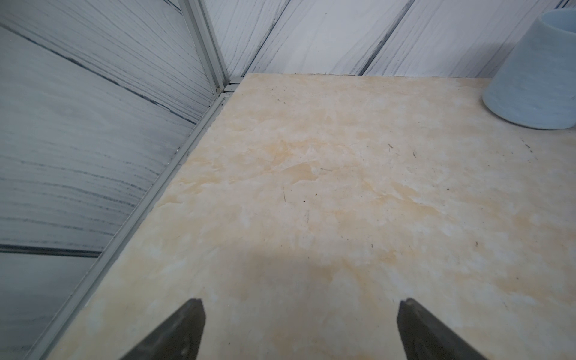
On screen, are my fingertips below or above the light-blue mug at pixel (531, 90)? below
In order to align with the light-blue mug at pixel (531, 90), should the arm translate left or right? right
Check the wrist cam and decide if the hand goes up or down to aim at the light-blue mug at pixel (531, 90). up
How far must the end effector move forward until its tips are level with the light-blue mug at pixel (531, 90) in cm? 18.4
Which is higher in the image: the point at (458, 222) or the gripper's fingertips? the point at (458, 222)
